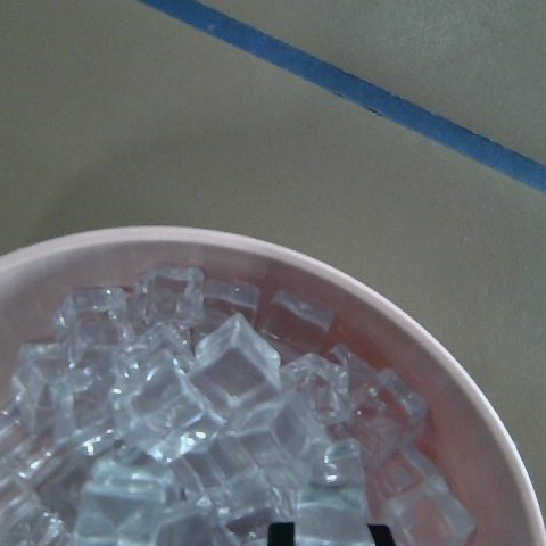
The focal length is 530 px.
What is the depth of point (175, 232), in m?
0.128
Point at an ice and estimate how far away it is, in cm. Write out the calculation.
Location: (233, 372)
Edge pixels: (207, 337), (263, 399)
Span in the image = √((263 − 207)² + (399 − 337)²) = 84 px
Real span ≈ 2.7 cm
Distance from the camera = focal length × real span ÷ span in the image = 530 × 2.7 ÷ 84 = 17.0 cm
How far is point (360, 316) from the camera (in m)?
0.156
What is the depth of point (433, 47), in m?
0.218
